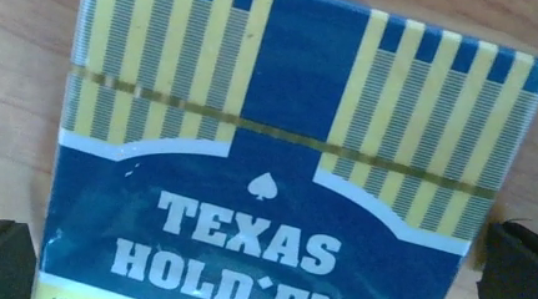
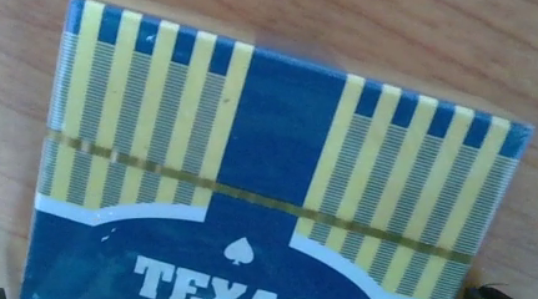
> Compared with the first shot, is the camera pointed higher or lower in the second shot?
Higher.
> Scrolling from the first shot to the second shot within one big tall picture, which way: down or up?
Up.
